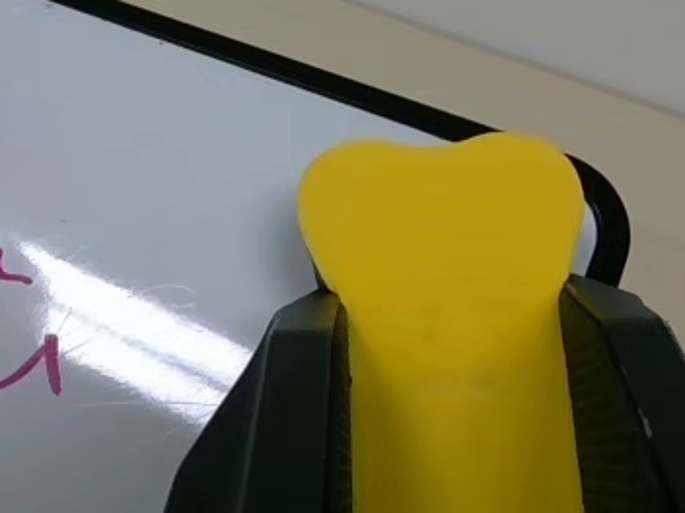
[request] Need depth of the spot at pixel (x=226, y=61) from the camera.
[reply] Approximately 13.4 centimetres
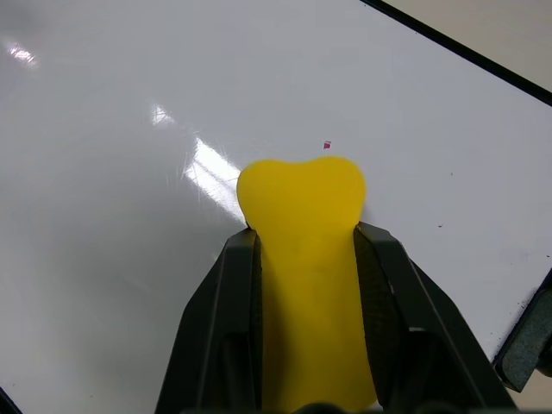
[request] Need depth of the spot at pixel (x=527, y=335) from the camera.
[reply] Approximately 10.8 centimetres
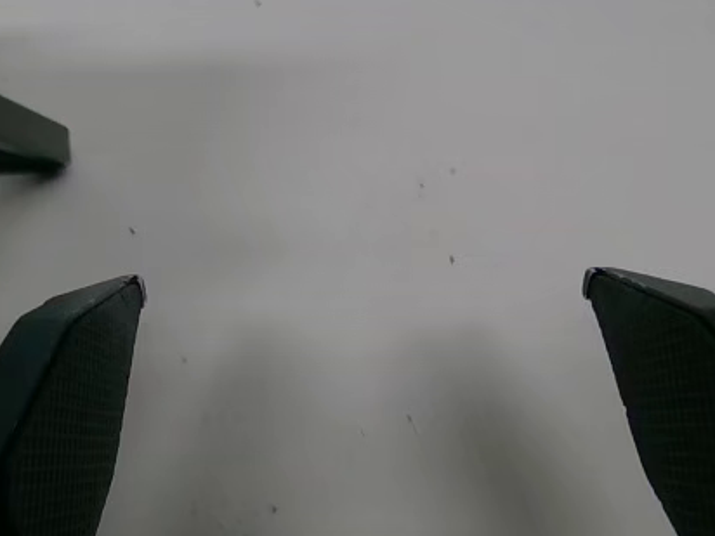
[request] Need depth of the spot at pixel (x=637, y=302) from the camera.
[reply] Approximately 9.4 centimetres
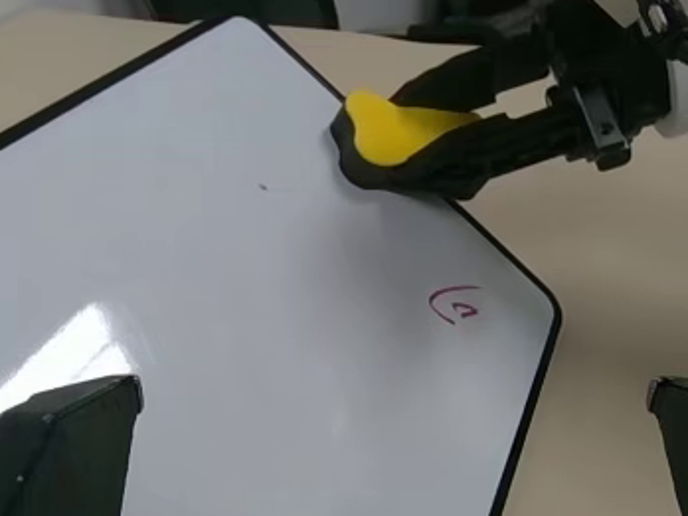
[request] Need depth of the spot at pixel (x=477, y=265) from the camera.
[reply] Approximately 33.0 centimetres
